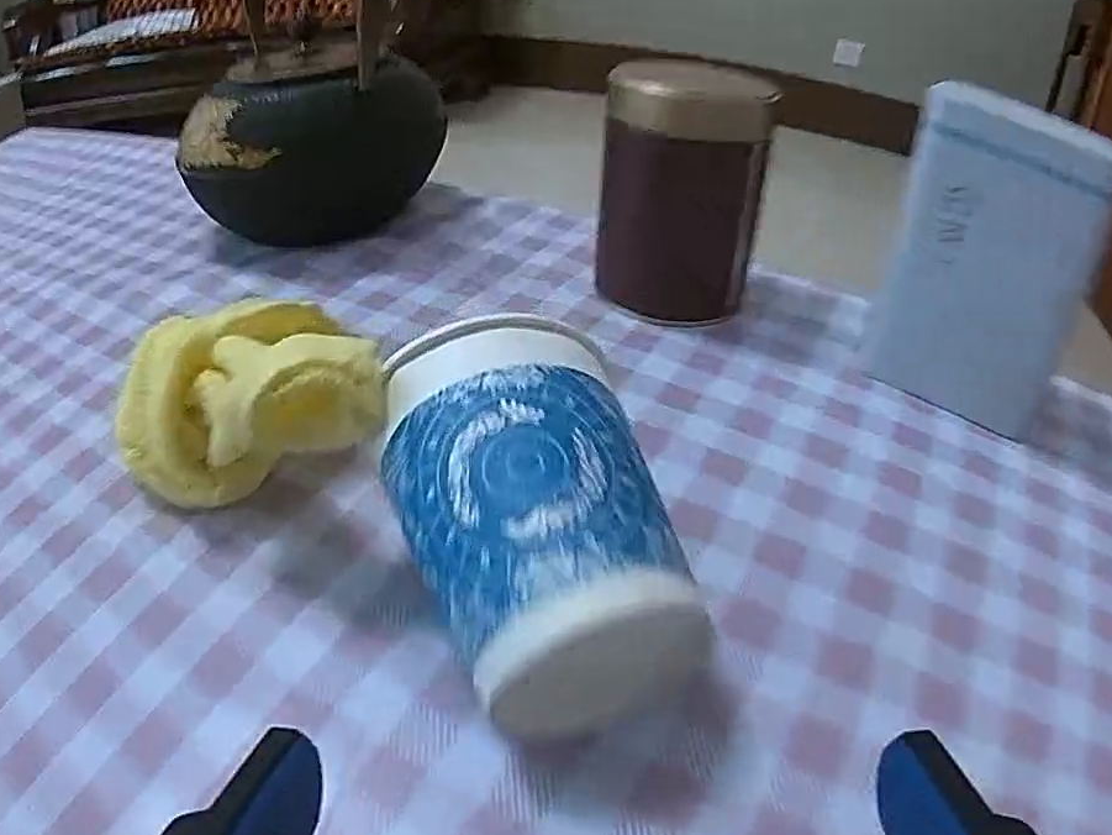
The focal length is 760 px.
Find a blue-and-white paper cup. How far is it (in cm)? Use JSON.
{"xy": [530, 509], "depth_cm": 15.0}
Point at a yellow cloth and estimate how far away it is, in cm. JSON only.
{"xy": [242, 387], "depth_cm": 16.8}
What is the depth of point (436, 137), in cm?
35.0
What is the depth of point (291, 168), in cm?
30.2
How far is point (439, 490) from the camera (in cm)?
15.8
